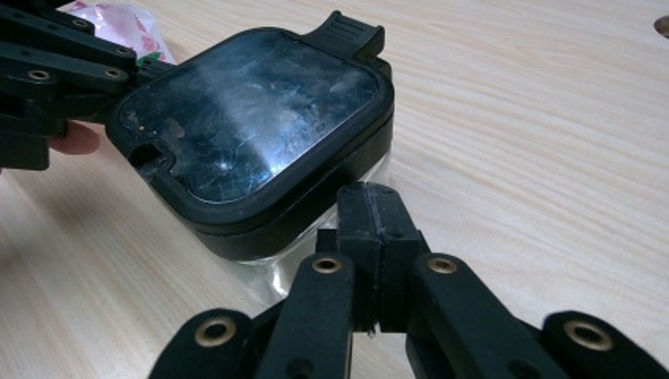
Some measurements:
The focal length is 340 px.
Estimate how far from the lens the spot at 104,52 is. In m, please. It's about 0.133m away.
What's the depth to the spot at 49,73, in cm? Estimated at 11.6cm.
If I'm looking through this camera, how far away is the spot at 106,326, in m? Somewhere near 0.155m.
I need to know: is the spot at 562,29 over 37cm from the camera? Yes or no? no
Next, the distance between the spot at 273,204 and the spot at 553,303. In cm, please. My estimate is 13.3cm.
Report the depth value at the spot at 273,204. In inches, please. 3.0in.
